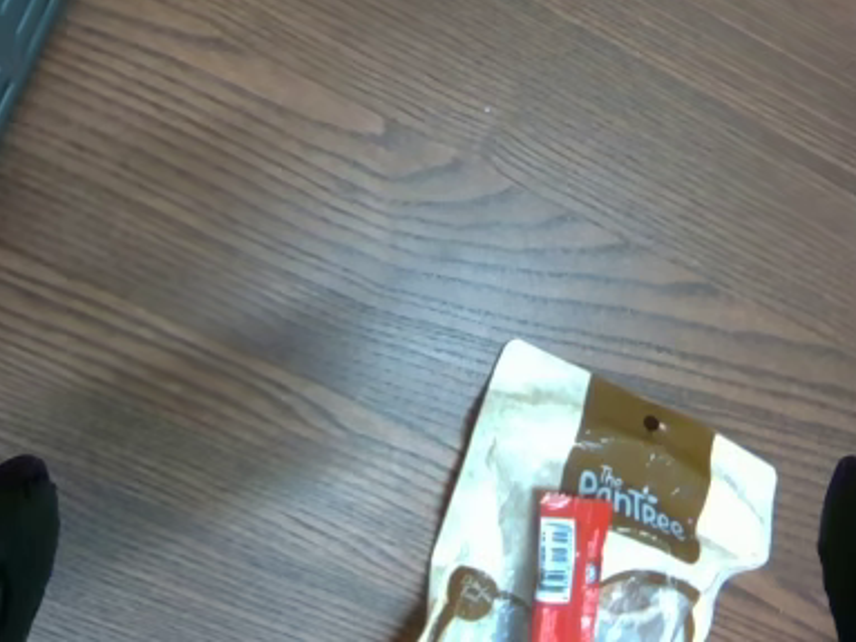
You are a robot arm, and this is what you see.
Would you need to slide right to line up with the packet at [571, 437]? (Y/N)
Y

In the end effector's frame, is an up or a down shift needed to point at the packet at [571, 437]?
down

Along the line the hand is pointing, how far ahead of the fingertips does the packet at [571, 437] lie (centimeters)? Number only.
18.2

